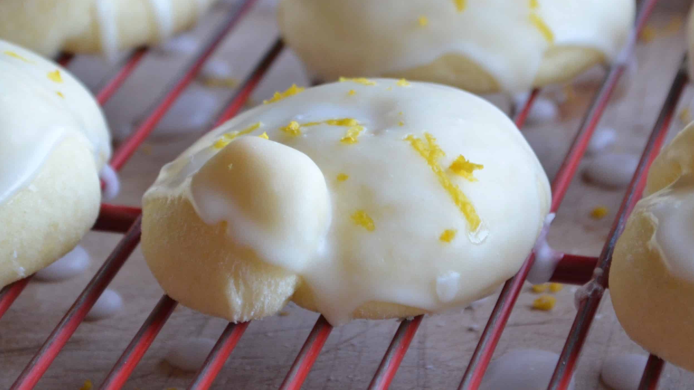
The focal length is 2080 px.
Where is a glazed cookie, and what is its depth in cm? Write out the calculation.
Location: (345, 206)
Edge pixels: (142, 230), (544, 178)
Size in the image = √((544 − 142)² + (230 − 178)²) = 405 px
Physical size ≈ 5.9 cm
Distance = focal length × physical size / size in the image = 2080 × 5.9 / 405 = 30.3 cm
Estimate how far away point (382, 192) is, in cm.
30.1
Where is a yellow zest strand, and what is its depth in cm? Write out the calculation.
Location: (443, 177)
Edge pixels: (413, 135), (478, 228)
Size in the image = √((478 − 413)² + (228 − 135)²) = 113 px
Physical size ≈ 1.7 cm
Distance = focal length × physical size / size in the image = 2080 × 1.7 / 113 = 31.3 cm
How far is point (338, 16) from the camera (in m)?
0.36
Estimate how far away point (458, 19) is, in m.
0.35
